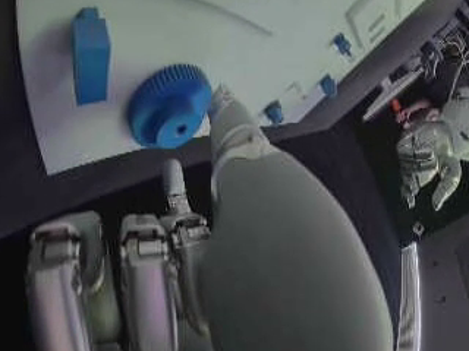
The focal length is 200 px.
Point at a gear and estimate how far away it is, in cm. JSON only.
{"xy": [169, 107], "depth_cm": 11.5}
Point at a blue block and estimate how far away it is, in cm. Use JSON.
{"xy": [93, 54], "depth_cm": 5.0}
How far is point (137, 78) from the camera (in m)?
0.100
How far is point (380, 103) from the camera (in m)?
1.203
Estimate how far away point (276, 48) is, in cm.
14.6
